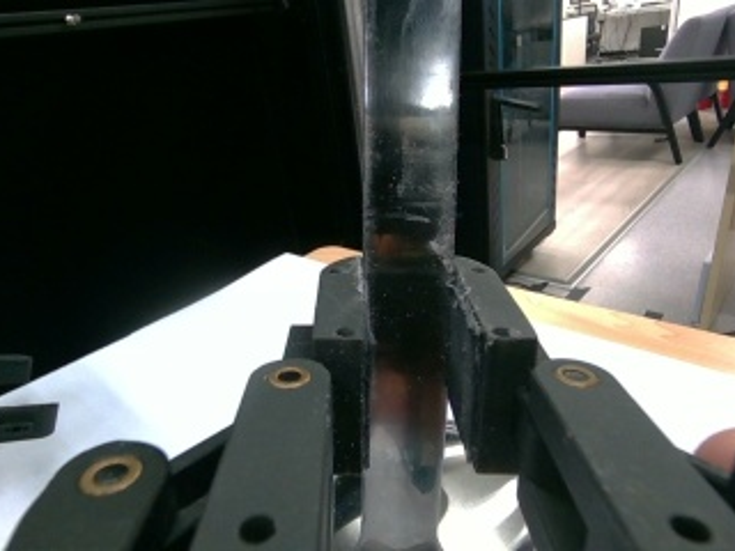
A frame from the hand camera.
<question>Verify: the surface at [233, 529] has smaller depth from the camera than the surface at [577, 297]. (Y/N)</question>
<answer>Y.</answer>
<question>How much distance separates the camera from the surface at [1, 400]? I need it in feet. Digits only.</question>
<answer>1.5</answer>
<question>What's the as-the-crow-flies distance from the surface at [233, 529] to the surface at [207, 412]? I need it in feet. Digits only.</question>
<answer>1.3</answer>
